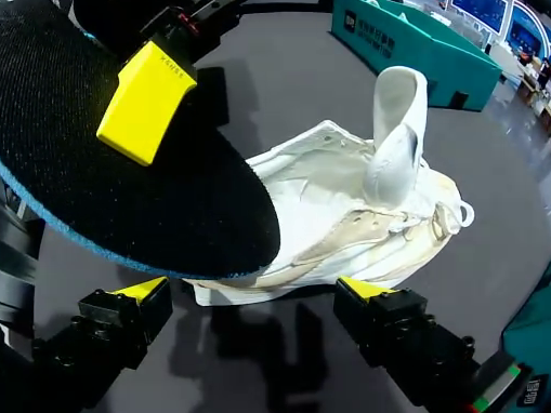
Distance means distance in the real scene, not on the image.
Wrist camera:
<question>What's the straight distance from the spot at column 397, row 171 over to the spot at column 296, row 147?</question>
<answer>About 7.1 cm.</answer>
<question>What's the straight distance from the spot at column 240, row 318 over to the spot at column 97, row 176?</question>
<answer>About 17.6 cm.</answer>
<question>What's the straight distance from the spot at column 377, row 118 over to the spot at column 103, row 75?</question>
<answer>About 14.4 cm.</answer>
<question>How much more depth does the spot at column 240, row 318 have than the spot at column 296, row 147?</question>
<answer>About 4.0 cm.</answer>
